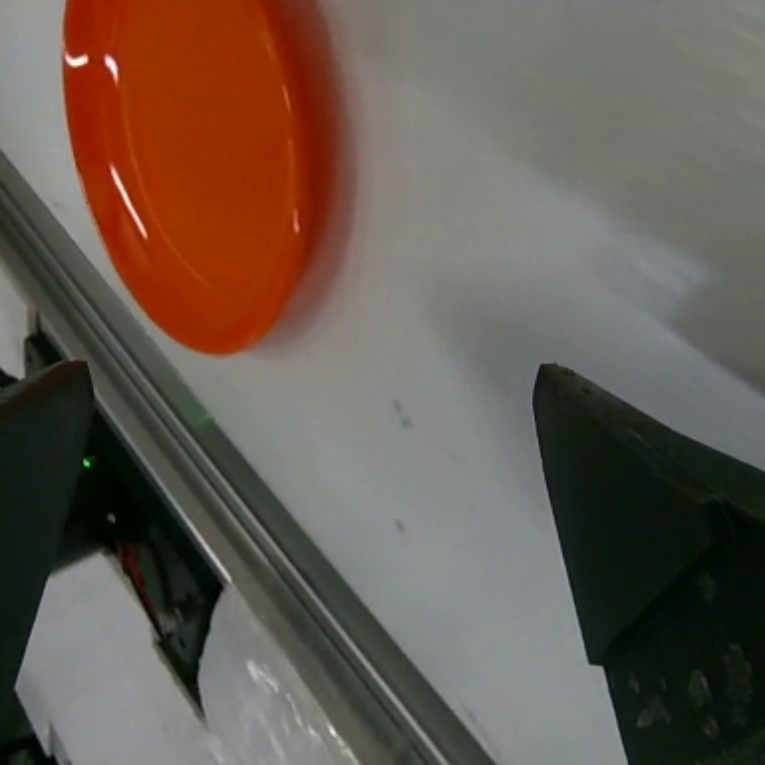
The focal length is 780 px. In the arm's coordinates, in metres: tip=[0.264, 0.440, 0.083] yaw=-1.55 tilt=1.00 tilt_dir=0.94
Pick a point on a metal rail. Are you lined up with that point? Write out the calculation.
Metal rail: at (386, 710)
Spot straight below the gripper: (517, 309)
Gap right in the image: about -0.048 m
Gap up in the image: about -0.172 m
Image right, in the arm's axes = (cos(yaw), sin(yaw)) = (cos(-1.55), sin(-1.55)) = (0.021, -1.000)
Image up, in the arm's axes = (-sin(yaw), cos(yaw)) = (1.000, 0.021)
Move = gap right * image right + gap up * image up = -0.048 * (0.021, -1.000) + (-0.172) * (1.000, 0.021) = (-0.173, 0.044) m
Target = tip + move = (0.264, 0.440) + (-0.173, 0.044) = (0.091, 0.484) m
Distance to move = sqrt((-0.173)^2 + 0.044^2) = 0.179 m
Lined up (within 0.02 m)? 0.179 >= 0.02, so no
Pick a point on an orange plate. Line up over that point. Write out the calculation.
Orange plate: at (187, 118)
Spot straight below the gripper: (517, 309)
Gap right in the image: about -0.133 m
Gap up in the image: about 0.033 m
Image right, in the arm's axes = (cos(yaw), sin(yaw)) = (cos(-1.55), sin(-1.55)) = (0.021, -1.000)
Image up, in the arm's axes = (-sin(yaw), cos(yaw)) = (1.000, 0.021)
Move = gap right * image right + gap up * image up = -0.133 * (0.021, -1.000) + 0.033 * (1.000, 0.021) = (0.030, 0.134) m
Target = tip + move = (0.264, 0.440) + (0.030, 0.134) = (0.294, 0.574) m
Distance to move = sqrt(0.030^2 + 0.134^2) = 0.137 m
Lined up before moving (within 0.02 m)? 0.137 >= 0.02, so no
